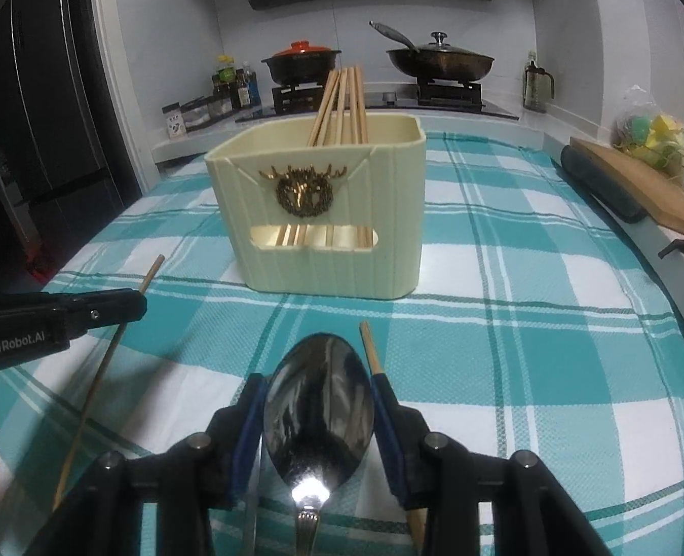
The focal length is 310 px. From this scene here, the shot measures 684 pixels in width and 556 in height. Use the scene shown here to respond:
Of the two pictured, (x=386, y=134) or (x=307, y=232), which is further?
(x=386, y=134)

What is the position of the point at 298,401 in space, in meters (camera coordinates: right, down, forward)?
(-0.014, 0.040, 0.095)

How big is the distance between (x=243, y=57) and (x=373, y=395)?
4.488ft

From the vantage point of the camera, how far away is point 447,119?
22.89 inches

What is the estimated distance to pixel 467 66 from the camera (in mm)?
639

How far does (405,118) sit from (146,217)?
0.437 metres

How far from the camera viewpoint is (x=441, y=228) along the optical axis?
0.325m

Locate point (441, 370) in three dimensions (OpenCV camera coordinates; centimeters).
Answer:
(6.6, 5.9, 19.2)

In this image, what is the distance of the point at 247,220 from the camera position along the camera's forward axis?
0.725 ft

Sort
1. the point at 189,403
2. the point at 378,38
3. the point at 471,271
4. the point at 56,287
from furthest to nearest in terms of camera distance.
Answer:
the point at 378,38
the point at 56,287
the point at 471,271
the point at 189,403

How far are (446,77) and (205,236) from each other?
0.761 m

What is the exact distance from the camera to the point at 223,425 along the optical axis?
0.084m

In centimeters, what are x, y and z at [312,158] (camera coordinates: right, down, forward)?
(-1.7, -7.4, 18.1)

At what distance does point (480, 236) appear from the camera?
0.306 meters

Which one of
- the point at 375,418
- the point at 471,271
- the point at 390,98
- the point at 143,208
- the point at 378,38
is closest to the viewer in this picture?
the point at 375,418

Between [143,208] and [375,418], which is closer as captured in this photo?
[375,418]

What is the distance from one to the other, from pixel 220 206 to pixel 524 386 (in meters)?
0.252

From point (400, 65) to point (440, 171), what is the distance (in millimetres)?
518

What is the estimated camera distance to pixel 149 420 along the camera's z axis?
0.552ft

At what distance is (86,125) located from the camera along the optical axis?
2.038ft

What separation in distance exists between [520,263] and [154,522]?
1.170 feet

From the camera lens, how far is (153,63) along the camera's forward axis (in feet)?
2.112
